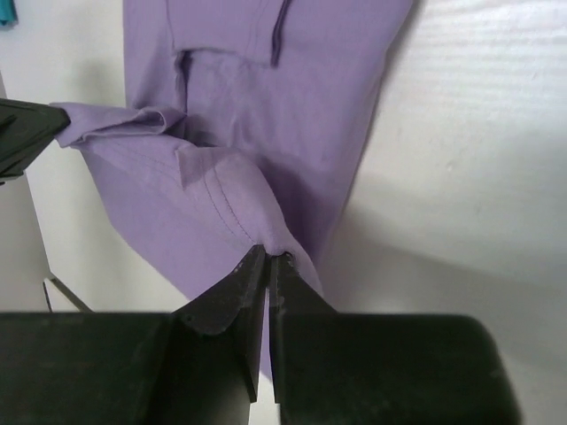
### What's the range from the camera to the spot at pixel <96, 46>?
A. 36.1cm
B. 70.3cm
A

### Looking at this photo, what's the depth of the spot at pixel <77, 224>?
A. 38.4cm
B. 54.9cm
B

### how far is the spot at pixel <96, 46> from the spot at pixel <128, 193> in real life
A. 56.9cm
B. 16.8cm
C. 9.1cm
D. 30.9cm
B

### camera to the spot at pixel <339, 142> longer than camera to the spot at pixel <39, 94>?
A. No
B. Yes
A

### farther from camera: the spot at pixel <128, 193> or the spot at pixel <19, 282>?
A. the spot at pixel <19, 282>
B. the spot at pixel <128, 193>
A

